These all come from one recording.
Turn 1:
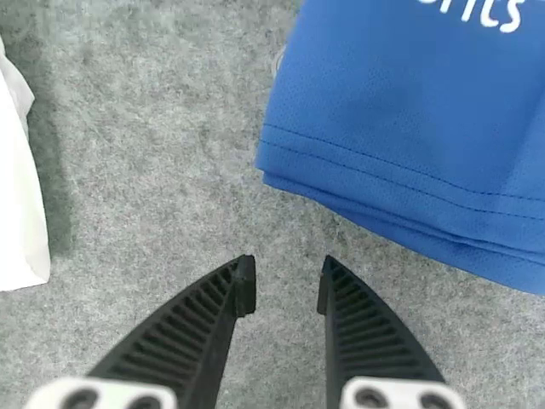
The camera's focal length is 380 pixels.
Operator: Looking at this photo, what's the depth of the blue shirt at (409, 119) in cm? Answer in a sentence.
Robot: From where the picture was taken, the blue shirt at (409, 119) is about 13.9 cm away.
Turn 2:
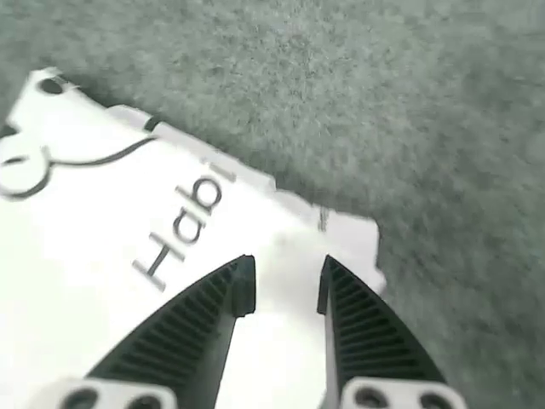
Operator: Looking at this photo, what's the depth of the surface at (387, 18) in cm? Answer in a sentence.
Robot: The distance from the camera to the surface at (387, 18) comes out to 18.5 cm.
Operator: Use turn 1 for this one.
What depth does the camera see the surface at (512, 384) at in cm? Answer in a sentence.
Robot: Measured from the camera, the surface at (512, 384) is 21.0 cm away.
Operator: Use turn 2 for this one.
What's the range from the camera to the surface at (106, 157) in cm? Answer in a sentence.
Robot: From the lens, the surface at (106, 157) is about 17.6 cm away.
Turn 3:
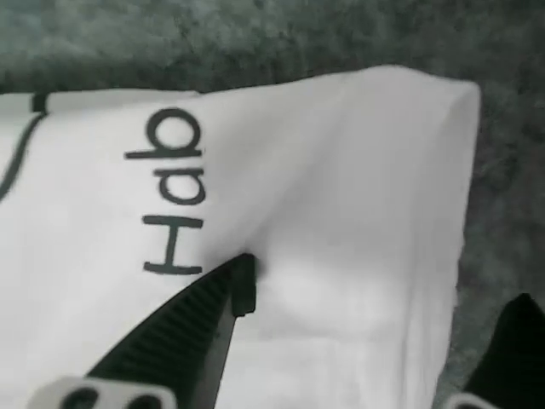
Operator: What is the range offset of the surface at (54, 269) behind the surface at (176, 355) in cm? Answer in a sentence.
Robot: Compared with the surface at (176, 355), the surface at (54, 269) is farther from the lens by 4.6 cm.
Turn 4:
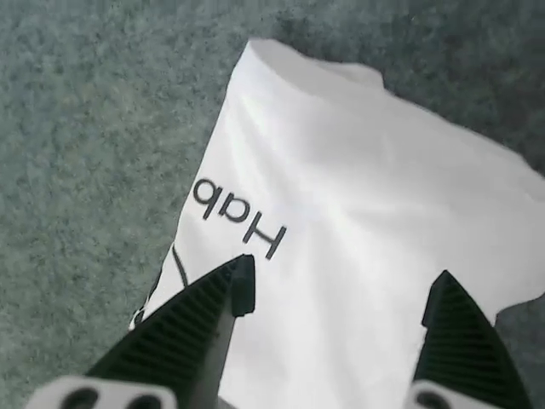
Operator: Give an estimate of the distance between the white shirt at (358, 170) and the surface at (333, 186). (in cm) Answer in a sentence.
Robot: A straight line from the white shirt at (358, 170) to the surface at (333, 186) would be 1.4 cm long.
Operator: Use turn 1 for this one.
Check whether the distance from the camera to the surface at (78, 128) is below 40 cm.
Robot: Yes.
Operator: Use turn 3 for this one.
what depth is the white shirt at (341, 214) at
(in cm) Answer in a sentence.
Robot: The depth at the white shirt at (341, 214) is 13.6 cm.
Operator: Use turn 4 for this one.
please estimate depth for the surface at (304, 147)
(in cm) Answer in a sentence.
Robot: The photo places the surface at (304, 147) at a depth of 18.6 cm.
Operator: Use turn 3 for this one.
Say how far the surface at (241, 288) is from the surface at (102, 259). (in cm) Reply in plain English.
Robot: Straight-line distance, the surface at (241, 288) to the surface at (102, 259): 5.7 cm.
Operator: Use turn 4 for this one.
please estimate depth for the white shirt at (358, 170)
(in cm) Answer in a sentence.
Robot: The white shirt at (358, 170) sits 18.1 cm from the camera.
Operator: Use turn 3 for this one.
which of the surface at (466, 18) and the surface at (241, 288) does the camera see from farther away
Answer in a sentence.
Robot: Of the surface at (466, 18) and the surface at (241, 288), the one sitting further away is the surface at (241, 288).
